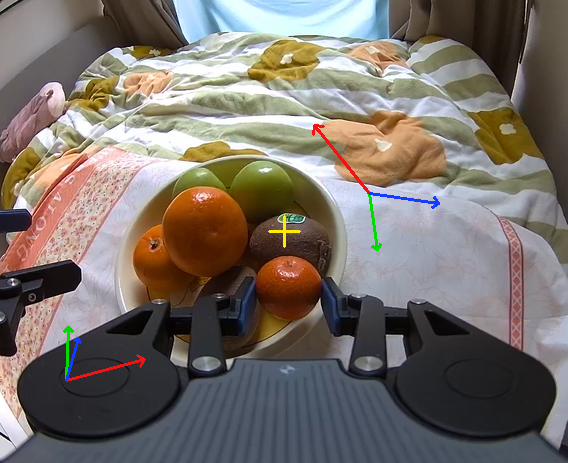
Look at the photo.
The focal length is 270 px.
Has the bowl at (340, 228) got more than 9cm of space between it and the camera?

yes

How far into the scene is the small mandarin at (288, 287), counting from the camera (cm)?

about 12.9cm

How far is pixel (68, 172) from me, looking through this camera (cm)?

about 36.6cm

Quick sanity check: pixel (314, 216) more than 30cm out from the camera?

no

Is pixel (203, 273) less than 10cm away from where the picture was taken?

no

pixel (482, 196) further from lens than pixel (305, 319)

yes

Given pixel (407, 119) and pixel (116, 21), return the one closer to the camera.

pixel (407, 119)

